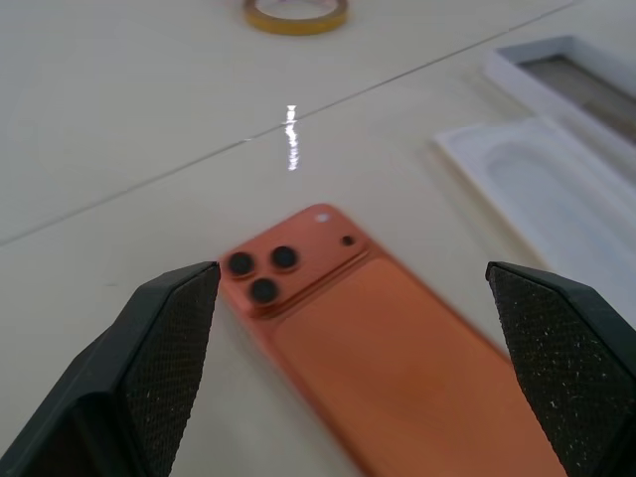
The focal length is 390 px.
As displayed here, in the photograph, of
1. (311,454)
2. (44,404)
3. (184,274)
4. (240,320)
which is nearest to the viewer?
(44,404)

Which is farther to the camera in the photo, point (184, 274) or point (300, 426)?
point (300, 426)

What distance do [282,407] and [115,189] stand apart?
0.546ft

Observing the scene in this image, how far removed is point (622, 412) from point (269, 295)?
13.8 centimetres

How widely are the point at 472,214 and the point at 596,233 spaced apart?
0.224 ft

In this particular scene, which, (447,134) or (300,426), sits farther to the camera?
(447,134)

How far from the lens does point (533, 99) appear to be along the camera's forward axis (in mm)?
298

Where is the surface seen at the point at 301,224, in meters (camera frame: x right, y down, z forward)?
(-0.008, -0.008, 0.205)

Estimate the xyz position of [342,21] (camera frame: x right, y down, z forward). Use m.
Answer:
(0.025, -0.221, 0.391)

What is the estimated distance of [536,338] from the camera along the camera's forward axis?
0.266 ft

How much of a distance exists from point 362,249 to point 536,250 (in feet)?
0.308

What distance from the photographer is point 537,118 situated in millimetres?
287

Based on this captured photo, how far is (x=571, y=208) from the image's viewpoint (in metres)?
0.226

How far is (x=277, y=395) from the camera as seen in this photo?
0.501 feet

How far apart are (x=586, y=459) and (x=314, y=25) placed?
1.299 feet

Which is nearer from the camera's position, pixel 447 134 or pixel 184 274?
pixel 184 274

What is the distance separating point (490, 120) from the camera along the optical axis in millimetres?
285

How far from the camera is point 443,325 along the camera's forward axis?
0.167 metres

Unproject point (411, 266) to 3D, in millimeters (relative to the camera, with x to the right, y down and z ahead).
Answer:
(48, 14, 199)

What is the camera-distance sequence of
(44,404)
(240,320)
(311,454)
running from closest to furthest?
(44,404) → (311,454) → (240,320)

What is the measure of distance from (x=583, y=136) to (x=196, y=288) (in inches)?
11.67

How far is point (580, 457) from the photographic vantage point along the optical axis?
0.066 meters

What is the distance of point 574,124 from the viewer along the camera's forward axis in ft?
0.910
